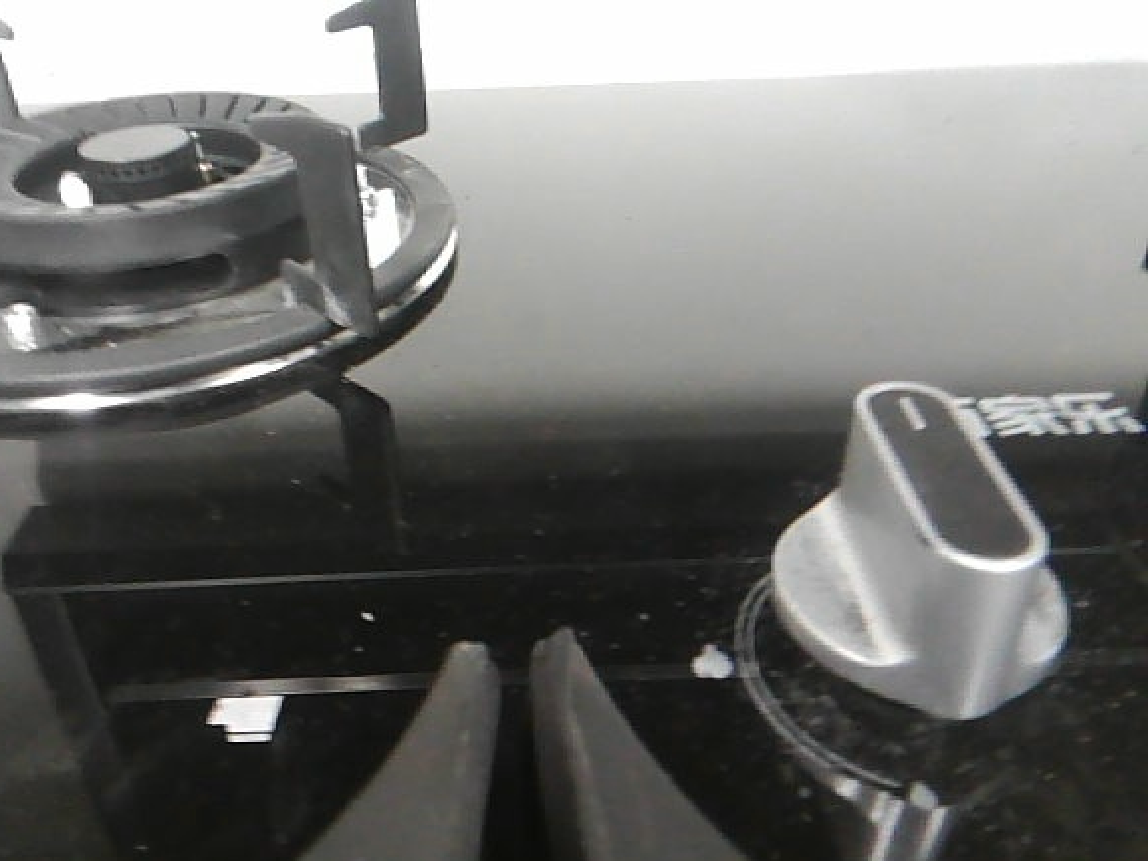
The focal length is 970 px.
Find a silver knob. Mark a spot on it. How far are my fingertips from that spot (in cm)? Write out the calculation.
Where the fingertips would meet: at (511, 714), depth ≈ 11.6 cm
Silver knob: at (924, 548), depth ≈ 13.0 cm
Forward = object depth - fingertip depth = 13.0 - 11.6 = 1.4 cm
Right of the fingertips ≈ 5.5 cm
Down from the fingertips ≈ -1.8 cm
Distance = √(forward² + right² + down²) = √(1.4² + 5.5² + (-1.8)²) = 6.0 cm
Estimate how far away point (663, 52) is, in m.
0.550
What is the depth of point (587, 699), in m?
0.098
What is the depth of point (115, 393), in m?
0.234
